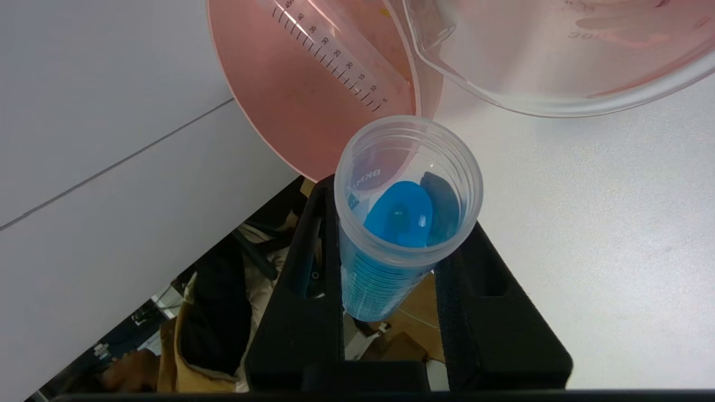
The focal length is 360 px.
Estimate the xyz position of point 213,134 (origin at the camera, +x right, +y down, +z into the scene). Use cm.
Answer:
(-16.9, -7.6, 43.2)

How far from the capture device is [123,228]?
1.358ft

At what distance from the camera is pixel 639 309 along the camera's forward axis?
0.242 meters

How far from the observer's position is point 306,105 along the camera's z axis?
0.266 meters

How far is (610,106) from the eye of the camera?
85mm

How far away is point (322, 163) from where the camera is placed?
0.833 ft

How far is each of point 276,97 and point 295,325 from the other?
0.708ft

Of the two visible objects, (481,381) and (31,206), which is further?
(31,206)

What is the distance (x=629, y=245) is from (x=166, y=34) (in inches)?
14.10

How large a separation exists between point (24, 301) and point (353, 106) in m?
0.391

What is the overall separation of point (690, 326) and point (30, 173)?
0.470 m

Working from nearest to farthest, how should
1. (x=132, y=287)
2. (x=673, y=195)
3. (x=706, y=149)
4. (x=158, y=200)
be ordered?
(x=706, y=149), (x=673, y=195), (x=158, y=200), (x=132, y=287)

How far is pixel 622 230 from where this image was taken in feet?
0.714

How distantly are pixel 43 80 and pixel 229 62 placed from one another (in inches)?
4.69

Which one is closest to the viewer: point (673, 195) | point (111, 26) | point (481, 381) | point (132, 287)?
point (481, 381)

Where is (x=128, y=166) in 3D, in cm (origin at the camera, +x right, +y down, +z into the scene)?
(-22.1, -3.1, 35.1)

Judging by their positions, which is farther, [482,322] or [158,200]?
[158,200]

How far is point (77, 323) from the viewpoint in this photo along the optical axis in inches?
18.94

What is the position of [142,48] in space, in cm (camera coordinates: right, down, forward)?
(-16.1, -11.4, 27.1)

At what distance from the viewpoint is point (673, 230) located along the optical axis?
7.83 inches

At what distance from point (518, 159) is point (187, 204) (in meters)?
0.434

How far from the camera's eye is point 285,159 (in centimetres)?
25.5

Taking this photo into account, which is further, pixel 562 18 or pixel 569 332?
pixel 569 332
